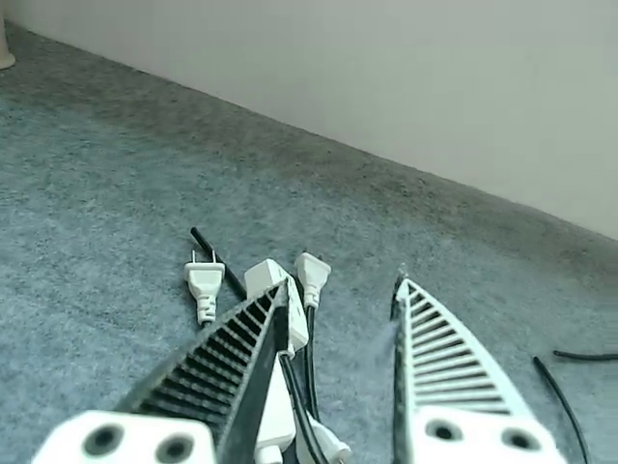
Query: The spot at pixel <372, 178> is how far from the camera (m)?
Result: The spot at pixel <372, 178> sits about 0.417 m away.
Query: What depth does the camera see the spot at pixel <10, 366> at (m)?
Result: Around 0.193 m.
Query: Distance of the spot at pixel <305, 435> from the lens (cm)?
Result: Looks like 18.4 cm.
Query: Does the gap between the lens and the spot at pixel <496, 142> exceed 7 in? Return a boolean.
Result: True
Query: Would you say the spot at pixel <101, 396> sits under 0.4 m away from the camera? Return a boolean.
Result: True
